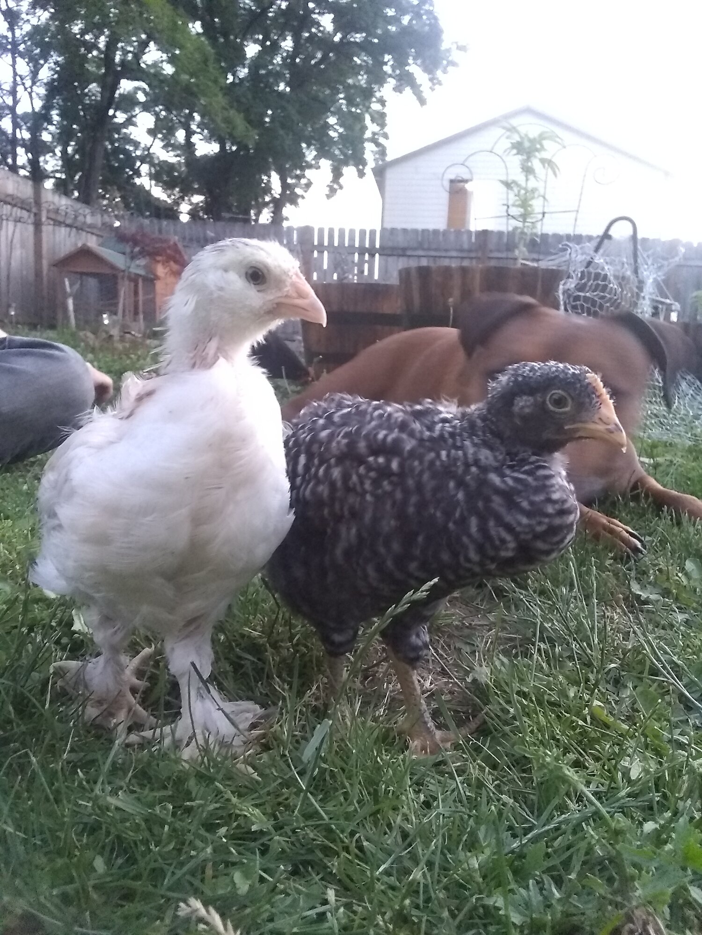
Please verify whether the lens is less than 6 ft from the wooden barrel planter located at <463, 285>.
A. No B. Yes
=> A. No
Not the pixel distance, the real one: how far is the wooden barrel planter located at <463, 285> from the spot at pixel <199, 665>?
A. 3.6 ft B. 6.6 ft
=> B. 6.6 ft
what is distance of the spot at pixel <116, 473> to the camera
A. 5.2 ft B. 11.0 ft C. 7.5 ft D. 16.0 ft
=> A. 5.2 ft
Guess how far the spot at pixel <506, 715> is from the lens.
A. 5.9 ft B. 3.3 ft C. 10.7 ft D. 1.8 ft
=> A. 5.9 ft
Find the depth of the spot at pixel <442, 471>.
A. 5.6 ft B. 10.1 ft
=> A. 5.6 ft
